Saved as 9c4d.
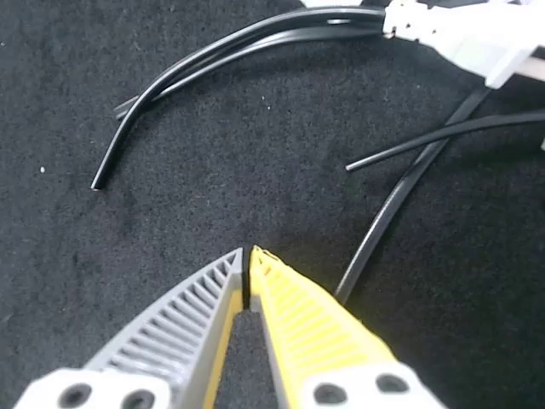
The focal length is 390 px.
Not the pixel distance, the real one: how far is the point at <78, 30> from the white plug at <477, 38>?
~145 millimetres.
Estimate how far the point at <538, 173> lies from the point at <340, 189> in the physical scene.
~60 millimetres.
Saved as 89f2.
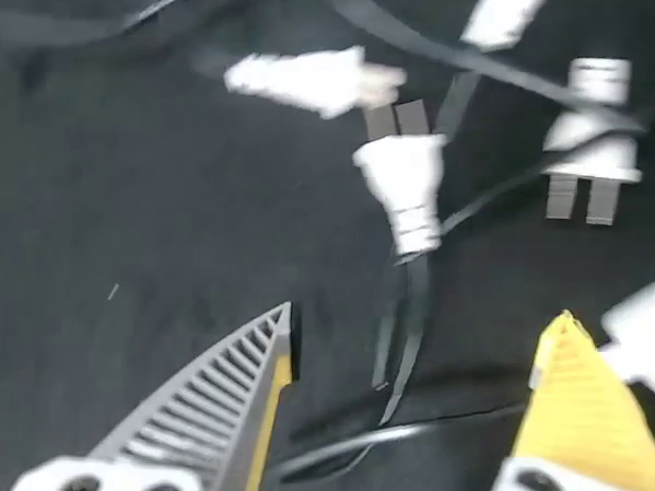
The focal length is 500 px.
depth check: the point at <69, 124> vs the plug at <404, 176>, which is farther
The point at <69, 124>.
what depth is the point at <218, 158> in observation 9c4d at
~142 millimetres.
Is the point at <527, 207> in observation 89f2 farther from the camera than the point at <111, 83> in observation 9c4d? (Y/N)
Y.
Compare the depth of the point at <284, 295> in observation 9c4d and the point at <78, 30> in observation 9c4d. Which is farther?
The point at <78, 30> in observation 9c4d.
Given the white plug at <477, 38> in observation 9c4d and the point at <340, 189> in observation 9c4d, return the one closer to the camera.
The white plug at <477, 38> in observation 9c4d.
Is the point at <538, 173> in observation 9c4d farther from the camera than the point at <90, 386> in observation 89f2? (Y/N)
N.
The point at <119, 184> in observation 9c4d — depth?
~150 millimetres.
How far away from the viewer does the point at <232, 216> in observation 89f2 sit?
~200 millimetres.
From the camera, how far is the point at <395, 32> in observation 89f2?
~179 millimetres.
